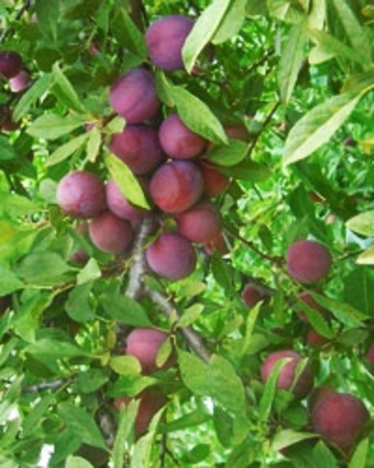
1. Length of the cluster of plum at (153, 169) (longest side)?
187 millimetres
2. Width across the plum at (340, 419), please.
41 millimetres
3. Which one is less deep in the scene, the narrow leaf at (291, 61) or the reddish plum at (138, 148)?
The narrow leaf
